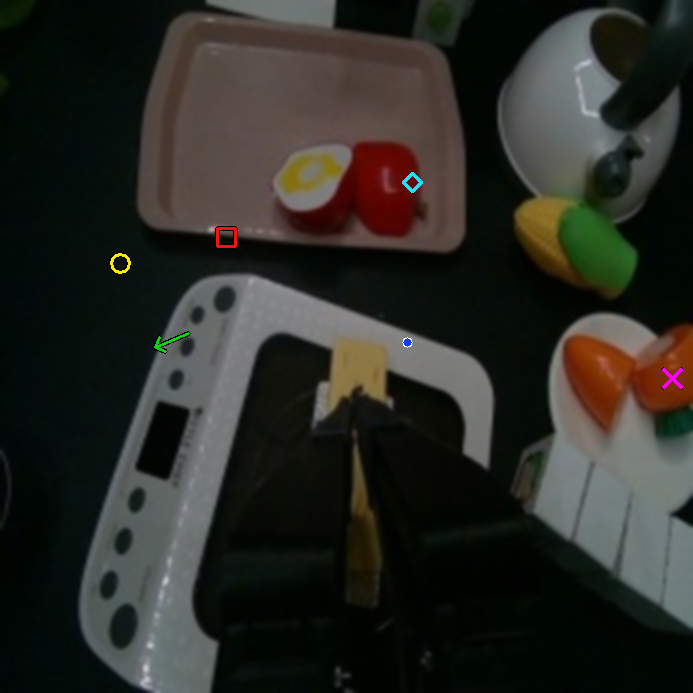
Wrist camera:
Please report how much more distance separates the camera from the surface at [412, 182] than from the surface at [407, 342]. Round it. 2 inches
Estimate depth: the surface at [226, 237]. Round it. 11 inches
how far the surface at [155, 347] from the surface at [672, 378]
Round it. 12 inches
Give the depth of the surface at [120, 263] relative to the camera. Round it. 11 inches
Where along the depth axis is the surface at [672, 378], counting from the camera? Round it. 10 inches
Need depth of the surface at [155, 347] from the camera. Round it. 10 inches
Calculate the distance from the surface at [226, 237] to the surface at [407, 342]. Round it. 5 inches
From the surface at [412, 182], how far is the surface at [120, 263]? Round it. 8 inches
